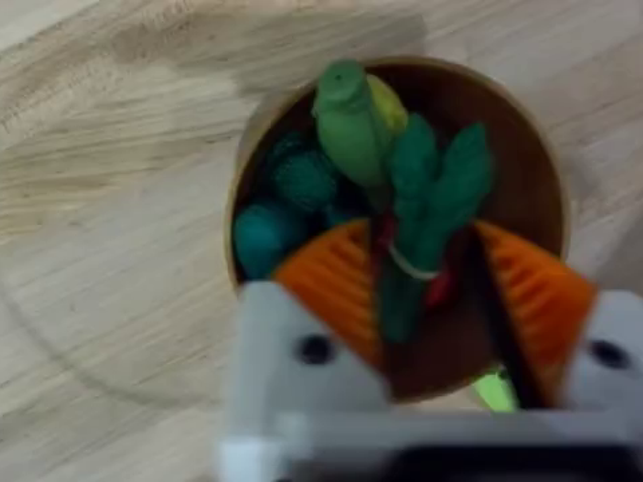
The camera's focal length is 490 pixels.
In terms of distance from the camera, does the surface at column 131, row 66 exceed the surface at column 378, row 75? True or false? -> True
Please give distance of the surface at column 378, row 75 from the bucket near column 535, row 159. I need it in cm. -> Around 7.8 cm
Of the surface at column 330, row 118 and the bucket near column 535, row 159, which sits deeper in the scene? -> The bucket near column 535, row 159
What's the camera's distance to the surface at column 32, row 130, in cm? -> Around 26.9 cm
